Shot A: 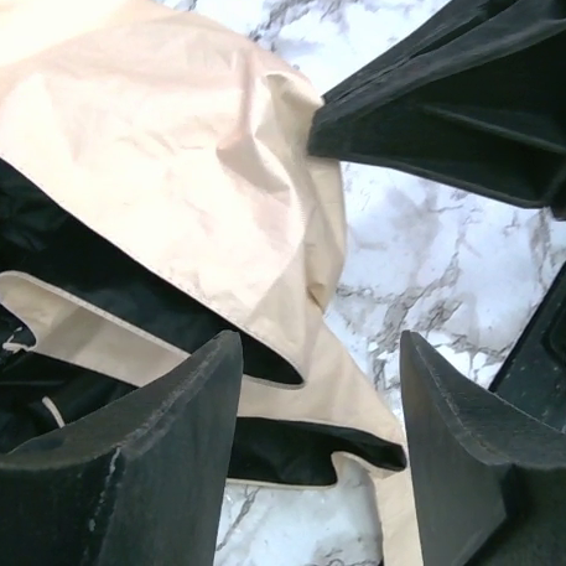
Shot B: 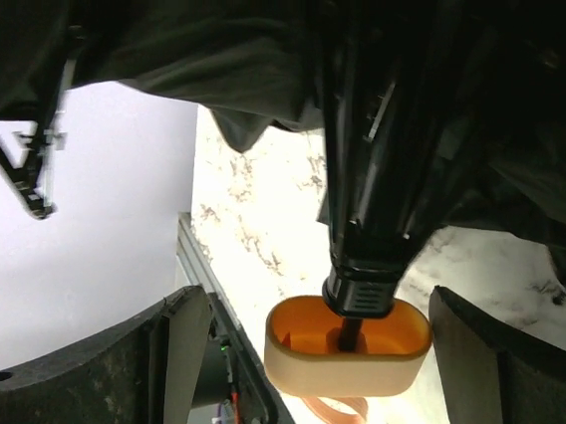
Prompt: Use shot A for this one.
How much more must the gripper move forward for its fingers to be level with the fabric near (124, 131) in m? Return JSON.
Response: {"value_m": 0.053}

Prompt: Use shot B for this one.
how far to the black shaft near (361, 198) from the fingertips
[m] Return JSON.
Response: {"value_m": 0.059}

